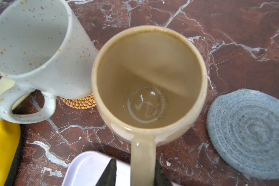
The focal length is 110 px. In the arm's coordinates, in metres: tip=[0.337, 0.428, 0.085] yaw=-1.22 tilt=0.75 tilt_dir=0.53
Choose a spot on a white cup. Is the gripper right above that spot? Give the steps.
White cup: pixel (29, 42)
Spot straight below the gripper: (130, 164)
Offset right in the image ≈ -0.129 m
Offset up in the image ≈ 0.127 m
Image right, in the arm's axes = (cos(yaw), sin(yaw)) = (cos(-1.22), sin(-1.22)) = (0.344, -0.939)
Image up, in the arm's axes = (-sin(yaw), cos(yaw)) = (0.939, 0.344)
Move = offset right · image right + offset up · image up = -0.129 · (0.344, -0.939) + 0.127 · (0.939, 0.344) = (0.075, 0.165) m
Goal = tip + move = (0.337, 0.428) + (0.075, 0.165) = (0.412, 0.593) m
Distance to move = √(0.075² + 0.165²) = 0.181 m
Lined up (within 0.02 m)? 0.181 ≥ 0.02, so no
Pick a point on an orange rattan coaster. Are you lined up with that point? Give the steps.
Orange rattan coaster: pixel (80, 102)
Spot straight below the gripper: (130, 164)
Offset right in the image ≈ -0.097 m
Offset up in the image ≈ 0.070 m
Image right, in the arm's axes = (cos(yaw), sin(yaw)) = (cos(-1.22), sin(-1.22)) = (0.344, -0.939)
Image up, in the arm's axes = (-sin(yaw), cos(yaw)) = (0.939, 0.344)
Move = offset right · image right + offset up · image up = -0.097 · (0.344, -0.939) + 0.070 · (0.939, 0.344) = (0.032, 0.115) m
Goal = tip + move = (0.337, 0.428) + (0.032, 0.115) = (0.369, 0.543) m
Distance to move = √(0.032² + 0.115²) = 0.119 m
Lined up (within 0.02 m)? 0.119 ≥ 0.02, so no
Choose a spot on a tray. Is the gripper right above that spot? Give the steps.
Tray: pixel (87, 171)
Spot straight below the gripper: (130, 164)
Offset right in the image ≈ -0.077 m
Offset up in the image ≈ -0.027 m
Image right, in the arm's axes = (cos(yaw), sin(yaw)) = (cos(-1.22), sin(-1.22)) = (0.344, -0.939)
Image up, in the arm's axes = (-sin(yaw), cos(yaw)) = (0.939, 0.344)
Move = offset right · image right + offset up · image up = -0.077 · (0.344, -0.939) + (-0.027) · (0.939, 0.344) = (-0.052, 0.063) m
Goal = tip + move = (0.337, 0.428) + (-0.052, 0.063) = (0.285, 0.491) m
Distance to move = √((-0.052)² + 0.063²) = 0.082 m
Lined up (within 0.02 m)? 0.082 ≥ 0.02, so no
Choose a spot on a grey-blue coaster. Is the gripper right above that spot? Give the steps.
Grey-blue coaster: pixel (252, 134)
Spot straight below the gripper: (130, 164)
Offset right in the image ≈ 0.148 m
Offset up in the image ≈ 0.020 m
Image right, in the arm's axes = (cos(yaw), sin(yaw)) = (cos(-1.22), sin(-1.22)) = (0.344, -0.939)
Image up, in the arm's axes = (-sin(yaw), cos(yaw)) = (0.939, 0.344)
Move = offset right · image right + offset up · image up = 0.148 · (0.344, -0.939) + 0.020 · (0.939, 0.344) = (0.070, -0.132) m
Goal = tip + move = (0.337, 0.428) + (0.070, -0.132) = (0.407, 0.296) m
Distance to move = √(0.070² + (-0.132)²) = 0.149 m
Lined up (within 0.02 m)? 0.149 ≥ 0.02, so no
